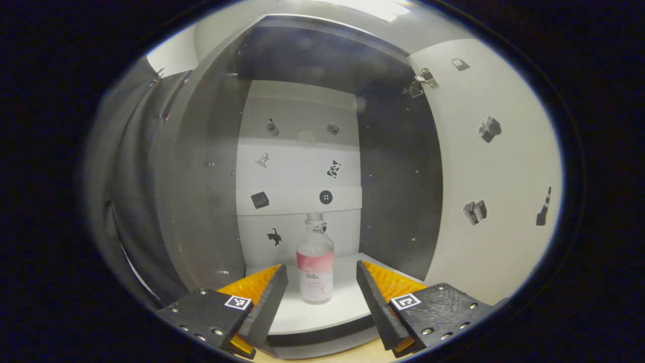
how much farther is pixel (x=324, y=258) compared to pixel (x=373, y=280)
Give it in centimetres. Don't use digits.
thirteen centimetres
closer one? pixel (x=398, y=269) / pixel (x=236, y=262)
pixel (x=236, y=262)
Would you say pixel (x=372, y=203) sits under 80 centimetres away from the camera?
yep
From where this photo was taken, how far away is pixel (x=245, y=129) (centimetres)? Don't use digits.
thirty-nine centimetres
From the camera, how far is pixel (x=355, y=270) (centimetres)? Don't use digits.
thirty-eight centimetres
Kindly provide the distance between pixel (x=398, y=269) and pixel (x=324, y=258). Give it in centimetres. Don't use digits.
twenty-five centimetres
